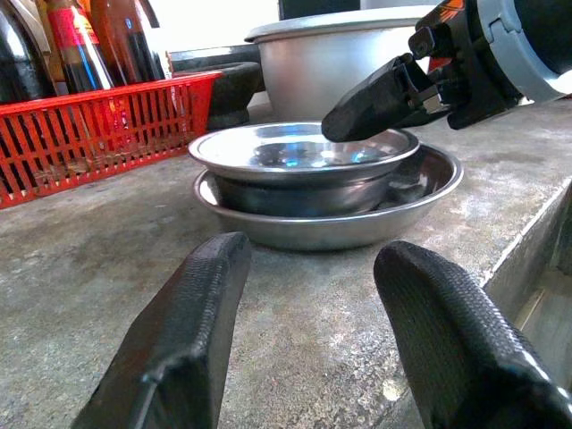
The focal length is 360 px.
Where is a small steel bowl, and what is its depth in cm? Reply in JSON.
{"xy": [274, 169], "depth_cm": 18.5}
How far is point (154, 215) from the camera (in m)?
0.267
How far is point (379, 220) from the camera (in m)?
0.175
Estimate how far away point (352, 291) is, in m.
0.163
